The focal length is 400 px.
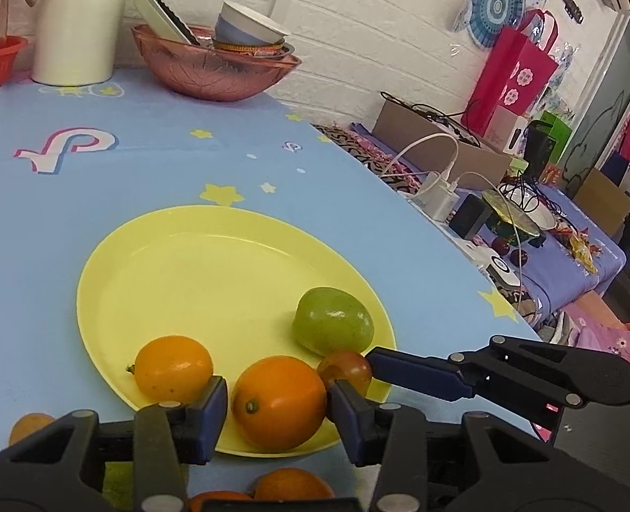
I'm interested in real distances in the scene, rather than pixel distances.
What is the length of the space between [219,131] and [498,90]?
41.29 inches

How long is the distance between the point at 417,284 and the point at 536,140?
4.718ft

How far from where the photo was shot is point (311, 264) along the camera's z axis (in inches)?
11.08

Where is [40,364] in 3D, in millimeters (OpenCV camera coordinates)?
(-129, 49, 151)

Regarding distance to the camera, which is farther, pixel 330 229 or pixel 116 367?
pixel 330 229

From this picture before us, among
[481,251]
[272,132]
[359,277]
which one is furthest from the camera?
[481,251]

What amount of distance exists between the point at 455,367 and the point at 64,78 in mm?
562

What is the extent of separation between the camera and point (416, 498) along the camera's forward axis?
5.9 cm

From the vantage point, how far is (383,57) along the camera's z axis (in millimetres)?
877

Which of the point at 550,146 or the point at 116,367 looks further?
the point at 550,146

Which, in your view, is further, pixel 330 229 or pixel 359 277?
pixel 330 229

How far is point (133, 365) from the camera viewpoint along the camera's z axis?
0.510ft

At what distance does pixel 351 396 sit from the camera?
0.122 metres

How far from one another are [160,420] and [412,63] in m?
1.051

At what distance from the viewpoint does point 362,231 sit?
14.55 inches

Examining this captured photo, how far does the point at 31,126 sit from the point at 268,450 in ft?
1.260

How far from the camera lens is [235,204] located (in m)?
0.325

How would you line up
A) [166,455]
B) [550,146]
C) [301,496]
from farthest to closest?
[550,146] > [301,496] > [166,455]

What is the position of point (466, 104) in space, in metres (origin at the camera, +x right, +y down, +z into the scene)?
(0.491, -0.494, 1.163)

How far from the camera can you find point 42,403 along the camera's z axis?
13.8cm

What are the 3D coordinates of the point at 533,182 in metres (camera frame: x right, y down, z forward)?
(0.912, -0.321, 1.475)

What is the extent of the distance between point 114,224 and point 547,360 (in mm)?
273

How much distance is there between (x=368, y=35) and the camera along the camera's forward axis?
0.813m
